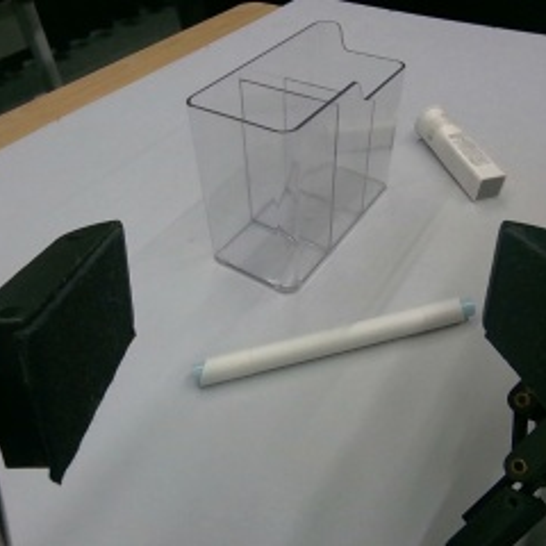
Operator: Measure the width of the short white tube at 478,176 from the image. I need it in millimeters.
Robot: roughly 24 millimeters
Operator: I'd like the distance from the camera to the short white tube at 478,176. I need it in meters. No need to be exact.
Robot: roughly 0.32 meters
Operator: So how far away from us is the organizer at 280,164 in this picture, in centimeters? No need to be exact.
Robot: roughly 22 centimeters
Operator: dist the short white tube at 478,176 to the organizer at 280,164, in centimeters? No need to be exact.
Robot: roughly 17 centimeters
